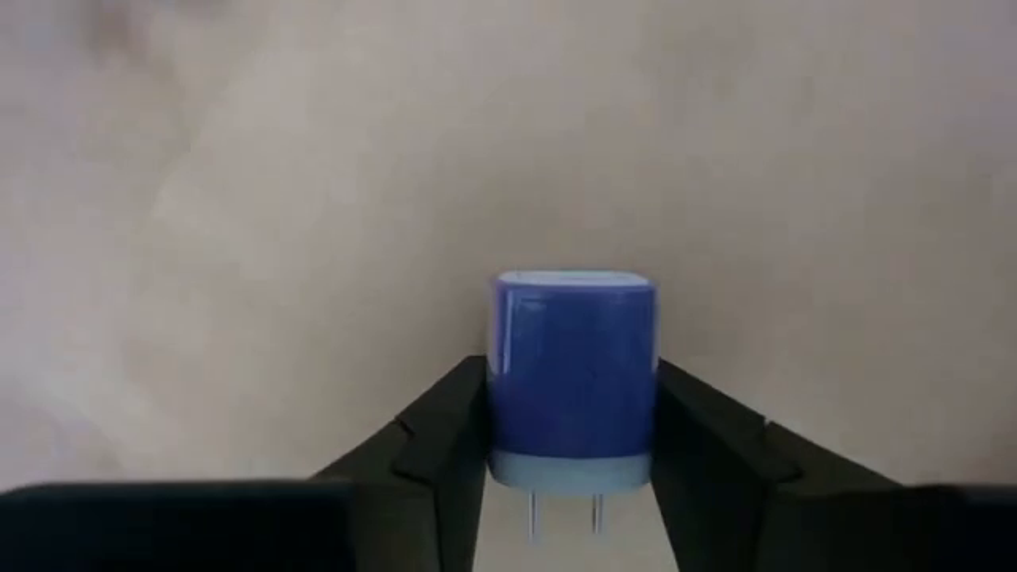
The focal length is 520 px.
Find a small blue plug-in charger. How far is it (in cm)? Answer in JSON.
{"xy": [574, 378], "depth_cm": 8.4}
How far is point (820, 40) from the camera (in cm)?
11.8
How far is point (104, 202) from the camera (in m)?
0.111
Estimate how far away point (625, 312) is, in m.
0.084
